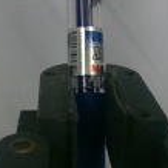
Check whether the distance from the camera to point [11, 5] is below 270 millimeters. Yes
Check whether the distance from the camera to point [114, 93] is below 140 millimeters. Yes
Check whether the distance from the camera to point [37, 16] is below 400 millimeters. Yes
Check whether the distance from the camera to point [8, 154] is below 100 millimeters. Yes
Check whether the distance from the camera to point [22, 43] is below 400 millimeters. Yes
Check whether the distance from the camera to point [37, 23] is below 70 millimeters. No
